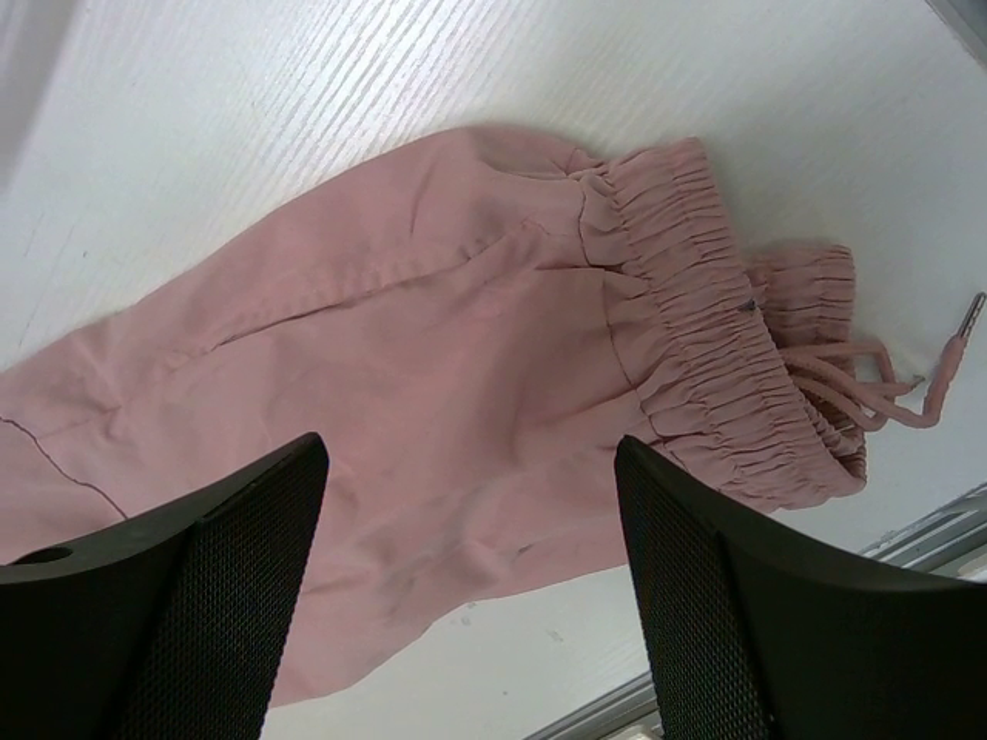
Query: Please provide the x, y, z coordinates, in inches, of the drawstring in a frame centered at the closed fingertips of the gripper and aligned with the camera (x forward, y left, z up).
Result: (3.3, -5.4, 0.6)
